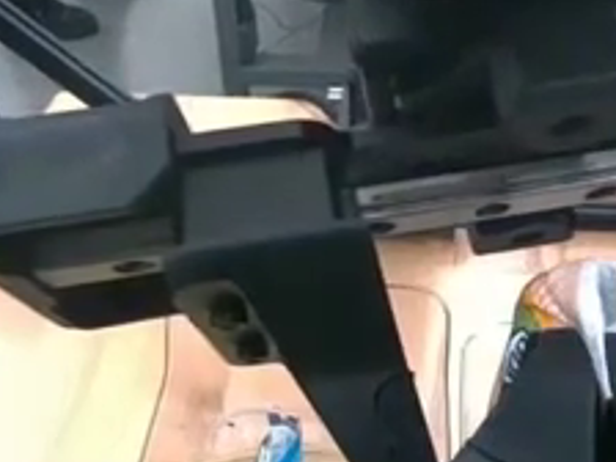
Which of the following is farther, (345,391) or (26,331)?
(26,331)

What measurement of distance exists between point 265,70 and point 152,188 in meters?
2.358

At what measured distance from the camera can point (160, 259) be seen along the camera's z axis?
153 millimetres

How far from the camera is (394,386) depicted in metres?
0.140

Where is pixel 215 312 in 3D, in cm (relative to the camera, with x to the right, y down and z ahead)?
(-1.4, 1.3, 15.0)

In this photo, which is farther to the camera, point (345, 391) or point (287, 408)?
point (287, 408)

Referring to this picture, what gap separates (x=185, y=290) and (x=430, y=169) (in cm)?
4.4

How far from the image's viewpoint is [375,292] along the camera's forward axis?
0.136m

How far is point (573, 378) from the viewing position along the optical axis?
8.9cm

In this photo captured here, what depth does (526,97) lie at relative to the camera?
5.44 inches

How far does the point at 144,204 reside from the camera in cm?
13.6

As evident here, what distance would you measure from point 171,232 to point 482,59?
0.056 m

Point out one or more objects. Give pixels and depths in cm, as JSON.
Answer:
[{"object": "wrapper", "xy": [587, 295], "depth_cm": 10.8}]

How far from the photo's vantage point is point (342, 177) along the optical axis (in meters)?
0.146

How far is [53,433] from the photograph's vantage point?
2.085 ft

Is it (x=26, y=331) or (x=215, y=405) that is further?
(x=26, y=331)

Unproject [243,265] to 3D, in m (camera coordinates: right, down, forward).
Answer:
(-0.009, 0.005, 0.136)

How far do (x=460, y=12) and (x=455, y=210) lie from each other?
0.119 ft
